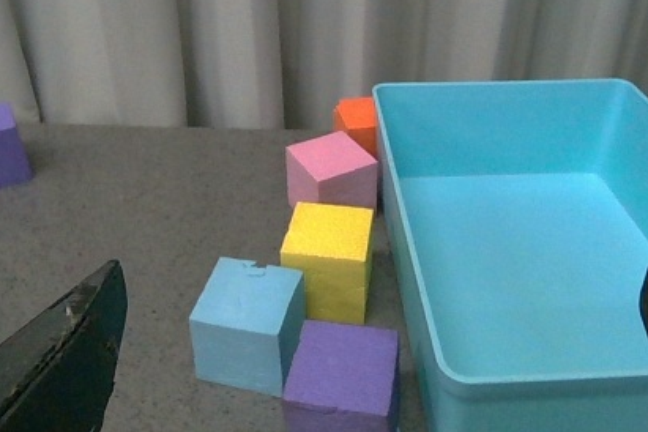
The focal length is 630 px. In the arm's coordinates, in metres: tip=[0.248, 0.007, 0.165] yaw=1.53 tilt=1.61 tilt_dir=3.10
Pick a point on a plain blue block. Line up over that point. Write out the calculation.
Plain blue block: pixel (248, 324)
Going straight down, the gripper lands: below the picture
Offset right in the picture ≈ -0.059 m
Offset up in the picture ≈ 0.210 m
Picture right, in the arm's axes = (cos(yaw), sin(yaw)) = (cos(1.53), sin(1.53)) = (0.041, 0.999)
Picture up, in the arm's axes = (-sin(yaw), cos(yaw)) = (-0.999, 0.041)
Move = offset right × picture right + offset up × picture up = -0.059 × (0.041, 0.999) + 0.210 × (-0.999, 0.041) = (-0.212, -0.050) m
New position = tip + move = (0.248, 0.007) + (-0.212, -0.050) = (0.036, -0.043) m
Length of the move = √((-0.212)² + (-0.050)²) = 0.218 m
Lined up already (within 0.02 m)? 0.218 ≥ 0.02, so no
